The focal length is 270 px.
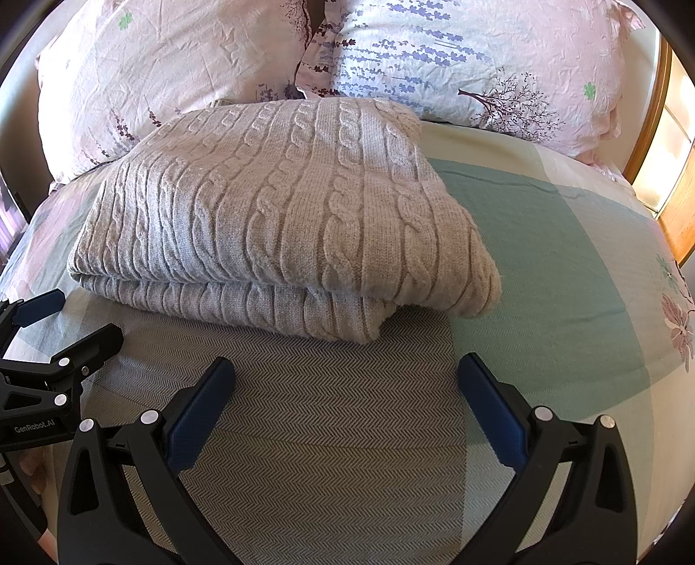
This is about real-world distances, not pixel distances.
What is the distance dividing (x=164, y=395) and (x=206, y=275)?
0.065m

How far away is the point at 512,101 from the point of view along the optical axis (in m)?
0.201

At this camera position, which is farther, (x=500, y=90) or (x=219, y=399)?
(x=500, y=90)

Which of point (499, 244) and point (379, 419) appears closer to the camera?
point (379, 419)

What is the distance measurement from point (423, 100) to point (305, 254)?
0.824 feet

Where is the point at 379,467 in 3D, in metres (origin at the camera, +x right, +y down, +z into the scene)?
(0.013, 0.072, 0.086)

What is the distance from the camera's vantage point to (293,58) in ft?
0.682

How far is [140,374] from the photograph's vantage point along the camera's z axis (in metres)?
0.104

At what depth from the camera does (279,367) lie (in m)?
0.111

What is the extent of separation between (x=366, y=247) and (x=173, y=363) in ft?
0.355

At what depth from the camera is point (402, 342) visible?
0.117m

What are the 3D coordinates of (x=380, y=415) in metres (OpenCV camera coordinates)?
(0.014, 0.053, 0.099)

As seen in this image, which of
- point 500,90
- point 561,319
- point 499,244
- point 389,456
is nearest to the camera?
point 389,456

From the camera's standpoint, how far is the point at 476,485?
7.9 cm

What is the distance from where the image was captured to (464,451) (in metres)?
0.088

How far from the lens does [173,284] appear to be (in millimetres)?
109

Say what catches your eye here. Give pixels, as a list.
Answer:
- sweater [282, 209]

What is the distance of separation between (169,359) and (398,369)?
0.111m
